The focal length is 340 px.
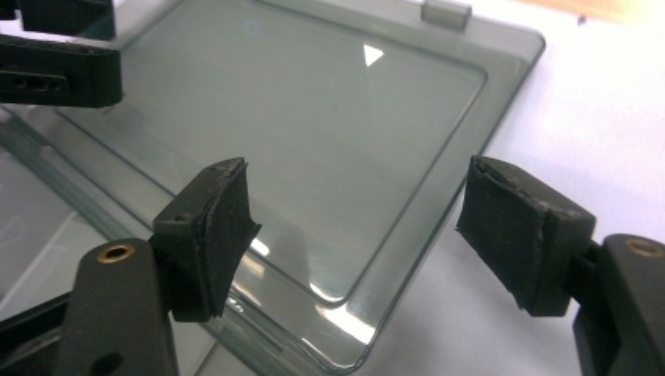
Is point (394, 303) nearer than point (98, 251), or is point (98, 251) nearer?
point (98, 251)

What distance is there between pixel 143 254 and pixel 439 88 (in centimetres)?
12.3

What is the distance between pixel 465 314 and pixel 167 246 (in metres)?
0.09

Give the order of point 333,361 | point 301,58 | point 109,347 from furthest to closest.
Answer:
1. point 301,58
2. point 333,361
3. point 109,347

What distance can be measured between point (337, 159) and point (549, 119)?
81 mm

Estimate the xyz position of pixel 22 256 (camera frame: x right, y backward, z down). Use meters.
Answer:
(-0.136, -0.149, 0.030)

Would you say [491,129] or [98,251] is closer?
[98,251]

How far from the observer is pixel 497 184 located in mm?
80

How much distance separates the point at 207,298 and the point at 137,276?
16mm

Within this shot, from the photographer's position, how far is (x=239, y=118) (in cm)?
16.3

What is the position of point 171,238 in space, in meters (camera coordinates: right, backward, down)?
(-0.032, -0.068, 0.010)

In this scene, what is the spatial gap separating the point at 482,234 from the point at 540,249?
0.063ft

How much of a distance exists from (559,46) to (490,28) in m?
0.03

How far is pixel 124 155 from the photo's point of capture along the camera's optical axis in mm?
170

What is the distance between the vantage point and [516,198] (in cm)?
7.4

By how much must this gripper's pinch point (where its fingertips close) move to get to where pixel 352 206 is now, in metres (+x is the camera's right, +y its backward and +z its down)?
(-0.001, -0.020, 0.001)

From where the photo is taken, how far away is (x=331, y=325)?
0.389 ft

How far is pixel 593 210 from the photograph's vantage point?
11.1 cm

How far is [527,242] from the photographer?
72mm

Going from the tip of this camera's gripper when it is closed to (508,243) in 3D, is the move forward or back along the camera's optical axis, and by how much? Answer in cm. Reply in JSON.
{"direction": "back", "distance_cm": 3.4}

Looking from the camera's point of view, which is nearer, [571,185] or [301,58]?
[571,185]

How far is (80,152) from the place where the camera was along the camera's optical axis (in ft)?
0.56

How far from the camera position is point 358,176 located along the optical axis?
0.14 meters

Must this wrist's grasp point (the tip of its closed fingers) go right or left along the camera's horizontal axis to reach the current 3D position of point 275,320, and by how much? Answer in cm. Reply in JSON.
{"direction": "left", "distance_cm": 2.9}

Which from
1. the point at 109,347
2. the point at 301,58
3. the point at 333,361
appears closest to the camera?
the point at 109,347

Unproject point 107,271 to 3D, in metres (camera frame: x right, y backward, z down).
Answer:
(-0.041, -0.061, 0.015)

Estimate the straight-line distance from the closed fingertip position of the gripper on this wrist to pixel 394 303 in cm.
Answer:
3.6
